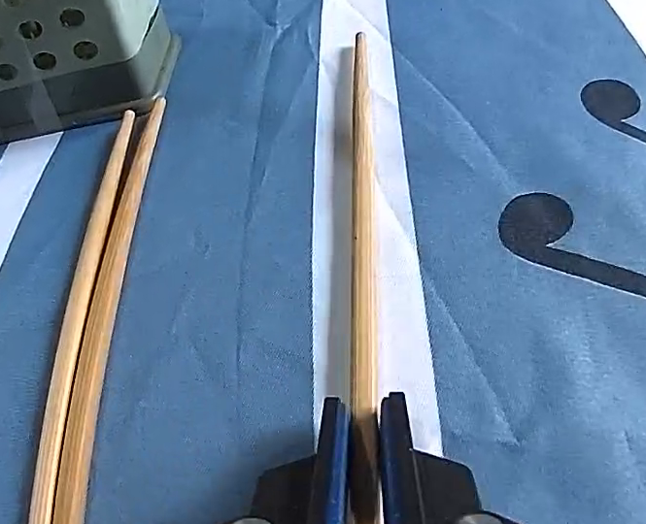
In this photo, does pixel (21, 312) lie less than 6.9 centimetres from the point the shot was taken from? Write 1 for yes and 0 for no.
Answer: 0
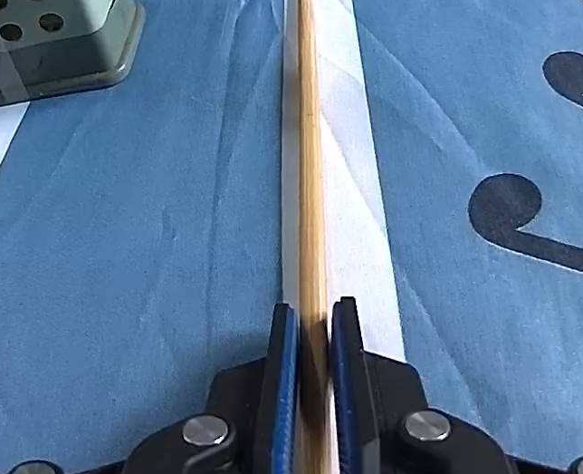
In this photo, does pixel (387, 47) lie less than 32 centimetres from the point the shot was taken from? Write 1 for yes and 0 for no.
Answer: 1
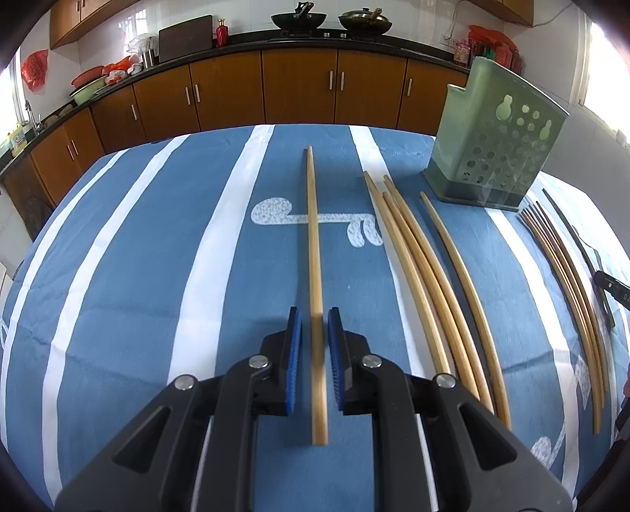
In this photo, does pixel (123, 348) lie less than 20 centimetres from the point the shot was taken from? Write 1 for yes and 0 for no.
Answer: 1
